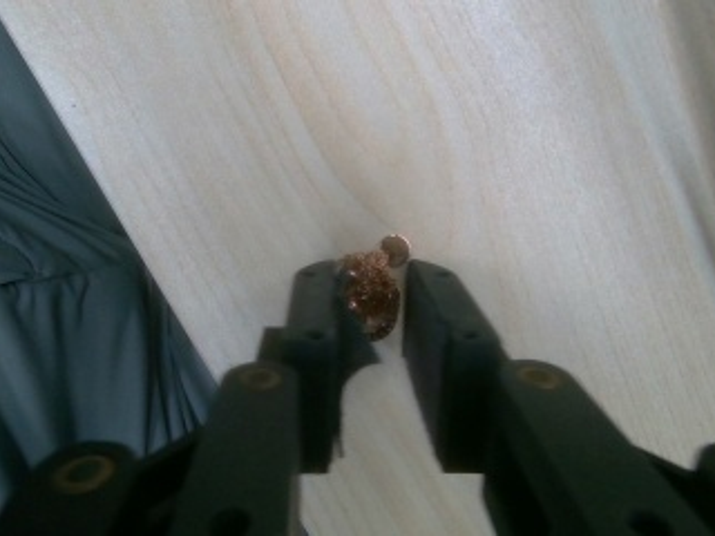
What's the z-distance of pixel <606, 365> from the camera? Answer in centimeters. Tell me briefly.
Roughly 11.5 centimetres.
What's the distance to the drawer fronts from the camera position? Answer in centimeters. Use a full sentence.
I can't tell, because I don't see any drawer fronts.
How far into the scene is pixel <83, 365>, counting from the camera? Answer in centimeters. Tell me briefly.
16.8 centimetres, roughly.
